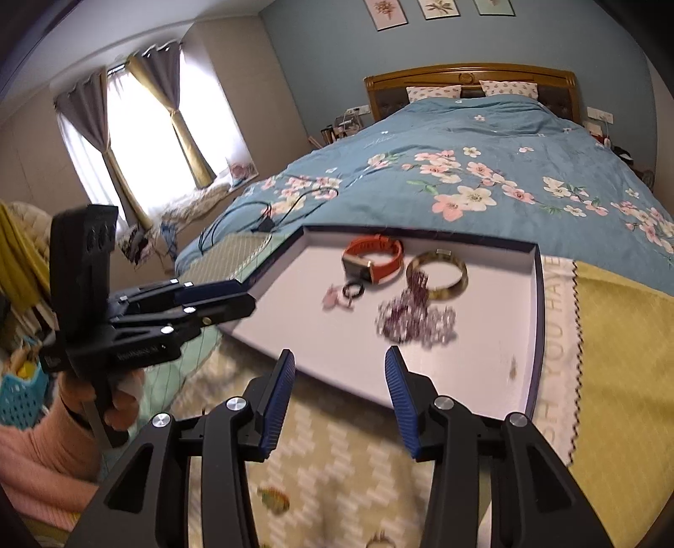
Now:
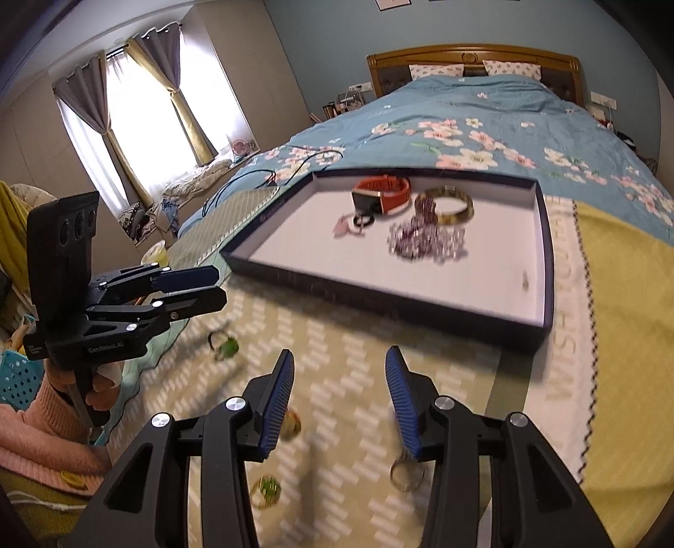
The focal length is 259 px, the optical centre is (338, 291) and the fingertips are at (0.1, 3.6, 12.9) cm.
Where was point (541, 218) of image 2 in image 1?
[538, 289]
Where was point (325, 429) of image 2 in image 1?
[310, 509]
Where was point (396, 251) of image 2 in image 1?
[384, 333]
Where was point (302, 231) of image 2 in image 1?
[292, 296]
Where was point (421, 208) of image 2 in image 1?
[412, 282]
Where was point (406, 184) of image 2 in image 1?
[399, 248]
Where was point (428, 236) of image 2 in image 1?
[417, 317]
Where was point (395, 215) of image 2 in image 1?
[386, 284]
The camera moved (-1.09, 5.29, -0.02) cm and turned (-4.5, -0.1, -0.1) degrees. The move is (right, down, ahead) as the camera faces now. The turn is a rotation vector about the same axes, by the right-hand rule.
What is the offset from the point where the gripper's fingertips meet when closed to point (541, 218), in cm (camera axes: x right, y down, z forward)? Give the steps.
Same point in image 1: (538, 289)
Lens distortion: too large to triangulate
Estimated depth ≈ 16.6 cm
Right of the camera ≈ 17.6 cm
Down from the camera ≈ -6.3 cm
Offset = (right, down, depth) − fingertips = (17.6, -6.3, 16.6) − (0.1, 3.6, 12.9) = (17.5, -9.9, 3.7) cm
Between the fingers? no
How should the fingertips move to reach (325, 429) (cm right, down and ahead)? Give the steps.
Same point in image 1: (310, 509)
Lens distortion: too large to triangulate
Estimated depth ≈ 13.8 cm
Right of the camera ≈ -0.8 cm
Down from the camera ≈ 8.1 cm
Offset = (right, down, depth) − fingertips = (-0.8, 8.1, 13.8) − (0.1, 3.6, 12.9) = (-0.9, 4.5, 0.9) cm
Between the fingers? no
